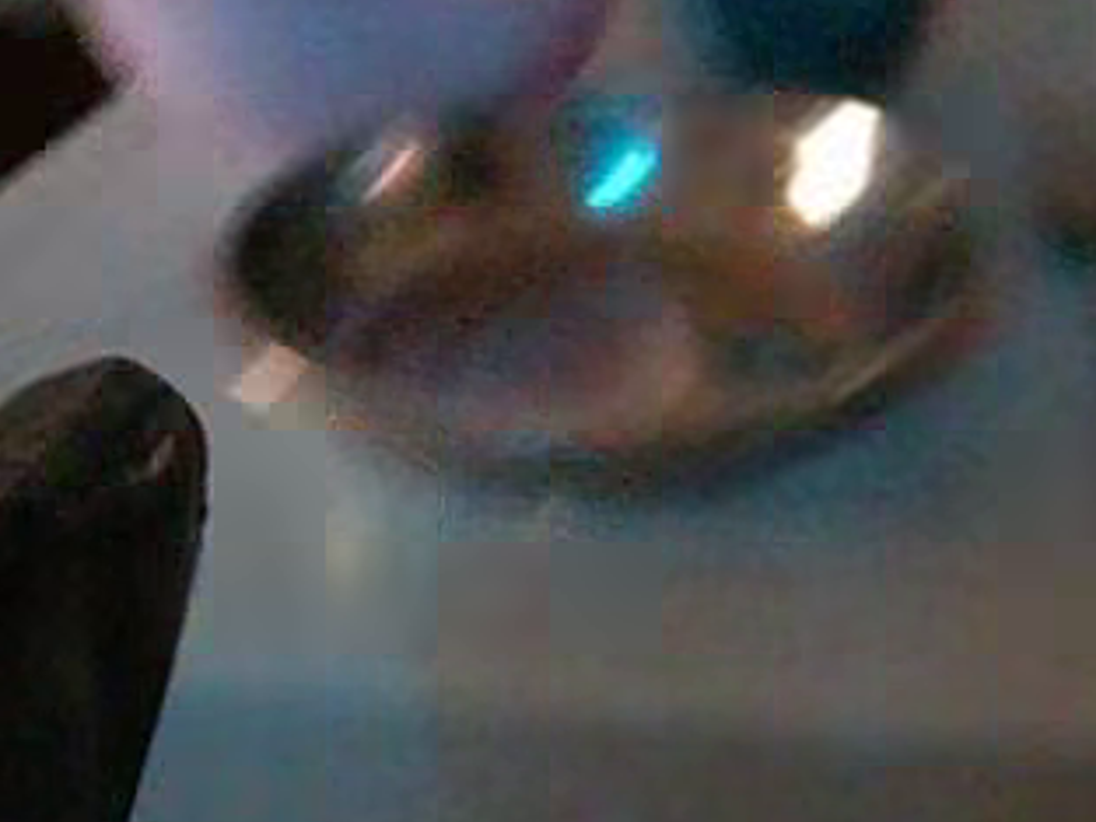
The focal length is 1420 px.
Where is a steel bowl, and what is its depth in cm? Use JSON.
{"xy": [614, 288], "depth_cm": 26.0}
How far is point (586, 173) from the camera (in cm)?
28.1
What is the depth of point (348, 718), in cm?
18.5
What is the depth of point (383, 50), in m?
0.298
